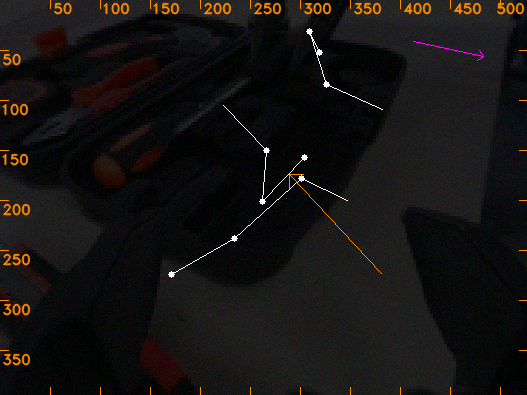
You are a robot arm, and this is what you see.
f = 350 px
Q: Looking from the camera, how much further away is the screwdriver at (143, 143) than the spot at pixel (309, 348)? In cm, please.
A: approx. 6.7 centimeters
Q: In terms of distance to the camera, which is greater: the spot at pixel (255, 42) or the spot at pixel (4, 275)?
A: the spot at pixel (255, 42)
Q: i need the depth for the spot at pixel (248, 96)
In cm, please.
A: approx. 24.3 centimeters
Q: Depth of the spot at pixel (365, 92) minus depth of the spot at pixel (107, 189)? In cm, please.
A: approx. 5.2 centimeters
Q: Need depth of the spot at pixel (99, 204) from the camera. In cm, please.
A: approx. 16.8 centimeters
